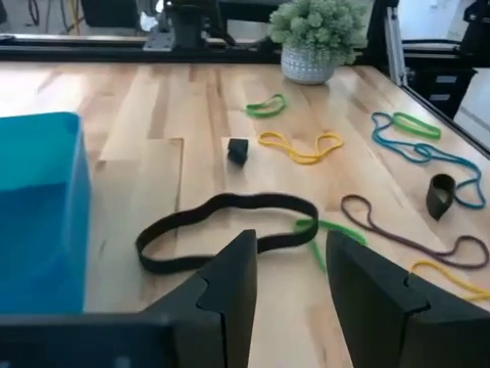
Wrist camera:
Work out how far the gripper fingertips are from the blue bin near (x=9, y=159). 0.296m
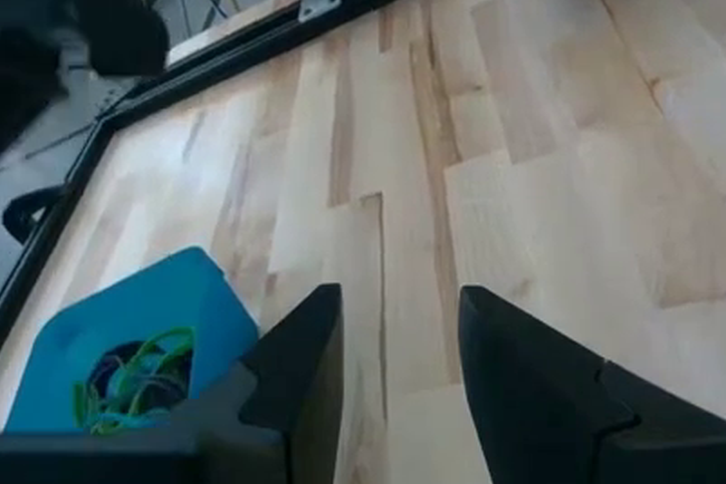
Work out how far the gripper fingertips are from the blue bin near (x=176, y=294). 0.270m
